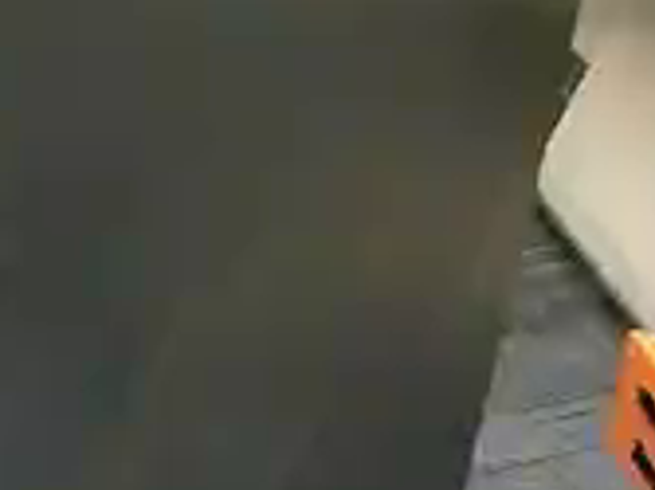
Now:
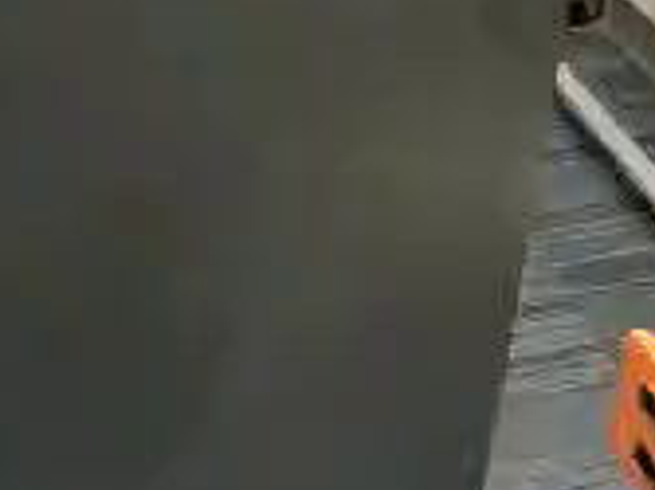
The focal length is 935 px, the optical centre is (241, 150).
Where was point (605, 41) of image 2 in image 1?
hidden
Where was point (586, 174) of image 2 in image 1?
hidden
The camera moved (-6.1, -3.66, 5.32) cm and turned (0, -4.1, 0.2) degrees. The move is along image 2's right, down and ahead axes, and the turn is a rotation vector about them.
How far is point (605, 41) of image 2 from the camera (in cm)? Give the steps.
In image 1: hidden, so can't triangulate
Depth ~ 204.2 cm
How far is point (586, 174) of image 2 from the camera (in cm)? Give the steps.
In image 1: hidden, so can't triangulate
Depth ~ 168.8 cm
